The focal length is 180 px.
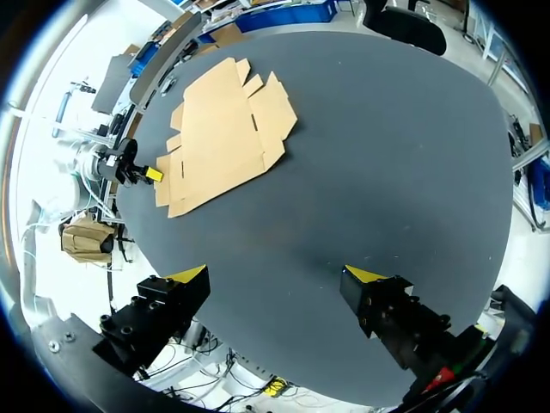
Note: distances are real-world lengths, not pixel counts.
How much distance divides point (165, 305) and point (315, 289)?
0.194 m

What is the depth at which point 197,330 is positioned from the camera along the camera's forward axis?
2.954 feet

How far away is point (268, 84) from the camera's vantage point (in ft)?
0.938

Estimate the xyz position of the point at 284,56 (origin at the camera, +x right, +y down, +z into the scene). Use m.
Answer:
(0.017, -0.327, 0.293)

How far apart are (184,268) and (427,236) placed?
41.4 centimetres

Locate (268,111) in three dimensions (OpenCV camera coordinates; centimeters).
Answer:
(-1.5, -16.6, 28.4)

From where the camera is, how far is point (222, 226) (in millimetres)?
289

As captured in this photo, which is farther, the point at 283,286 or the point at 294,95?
the point at 294,95

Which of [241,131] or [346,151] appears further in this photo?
[241,131]

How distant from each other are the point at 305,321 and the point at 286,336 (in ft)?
0.142

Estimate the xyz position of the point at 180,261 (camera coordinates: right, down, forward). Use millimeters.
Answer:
(-202, 115, 327)

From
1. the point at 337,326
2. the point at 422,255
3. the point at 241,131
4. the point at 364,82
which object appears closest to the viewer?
the point at 422,255

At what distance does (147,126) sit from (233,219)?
0.601m

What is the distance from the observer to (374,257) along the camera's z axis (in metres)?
0.191

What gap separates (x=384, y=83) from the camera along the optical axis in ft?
0.669

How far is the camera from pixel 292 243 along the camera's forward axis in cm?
23.7

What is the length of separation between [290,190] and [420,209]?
178 millimetres

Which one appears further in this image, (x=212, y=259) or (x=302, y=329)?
(x=212, y=259)

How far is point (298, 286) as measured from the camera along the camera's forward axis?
8.85 inches

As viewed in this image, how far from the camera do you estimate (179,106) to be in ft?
1.397

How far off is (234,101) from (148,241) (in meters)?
0.413

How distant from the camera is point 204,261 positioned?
298 millimetres

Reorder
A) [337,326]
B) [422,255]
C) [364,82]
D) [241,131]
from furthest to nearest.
[241,131] → [364,82] → [337,326] → [422,255]
